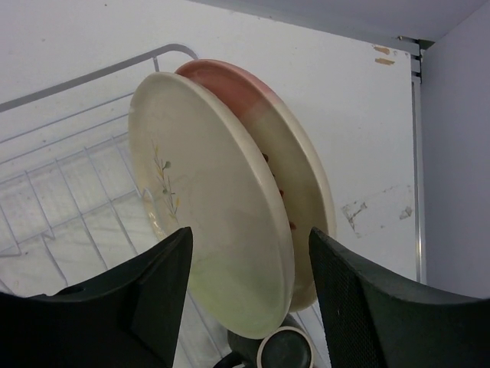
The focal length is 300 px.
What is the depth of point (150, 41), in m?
0.370
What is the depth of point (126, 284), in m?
0.079
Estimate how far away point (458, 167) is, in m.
0.402
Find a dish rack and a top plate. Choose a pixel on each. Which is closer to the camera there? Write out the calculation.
Dish rack: at (73, 221), depth ≈ 31.5 cm
Top plate: at (204, 172), depth ≈ 20.8 cm
Comparison: 20.8 < 31.5
Answer: top plate
